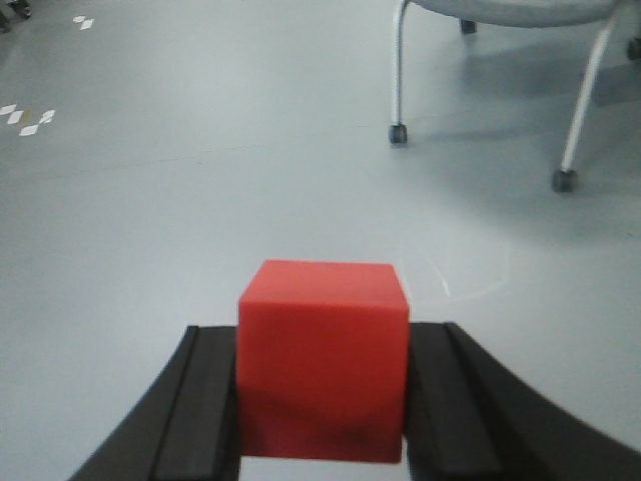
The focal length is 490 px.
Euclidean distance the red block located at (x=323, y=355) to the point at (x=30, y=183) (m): 2.1
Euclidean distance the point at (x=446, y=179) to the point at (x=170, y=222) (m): 0.8
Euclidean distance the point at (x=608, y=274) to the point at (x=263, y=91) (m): 1.3
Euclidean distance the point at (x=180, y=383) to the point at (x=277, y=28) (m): 2.2
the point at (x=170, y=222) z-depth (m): 1.5
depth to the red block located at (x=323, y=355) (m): 0.1
